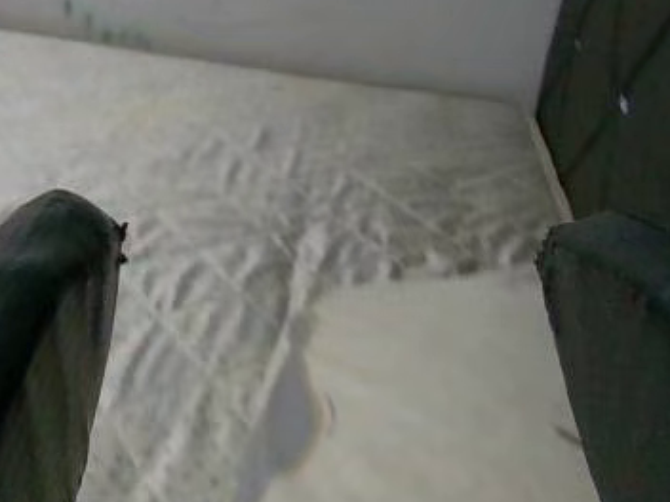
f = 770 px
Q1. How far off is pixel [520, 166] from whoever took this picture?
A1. 43.6 in

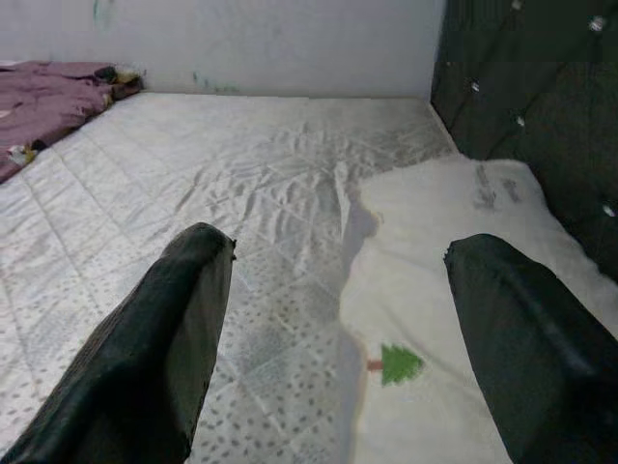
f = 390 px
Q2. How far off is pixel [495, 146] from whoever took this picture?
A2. 32.3 in

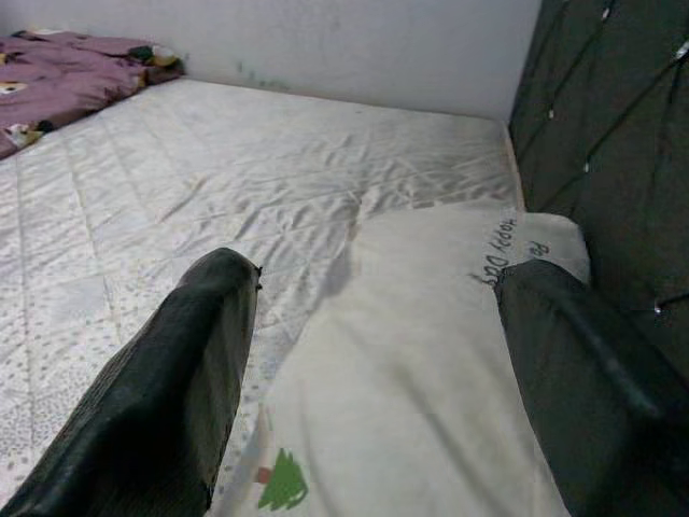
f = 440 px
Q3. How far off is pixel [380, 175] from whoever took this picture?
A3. 38.3 in

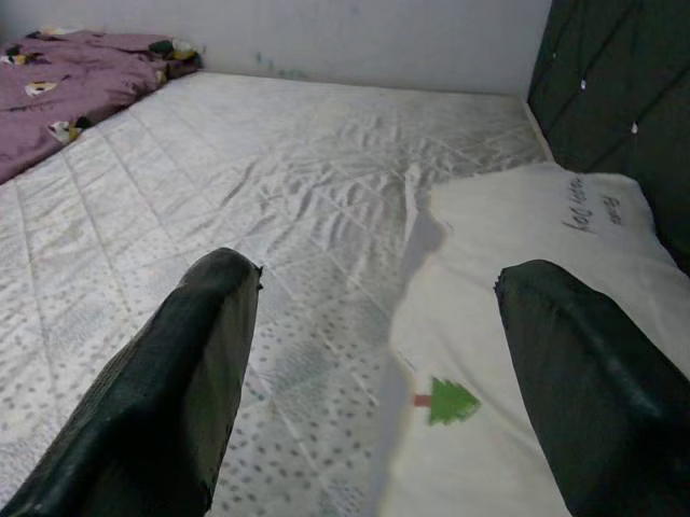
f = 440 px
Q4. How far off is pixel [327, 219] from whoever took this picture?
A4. 31.2 in

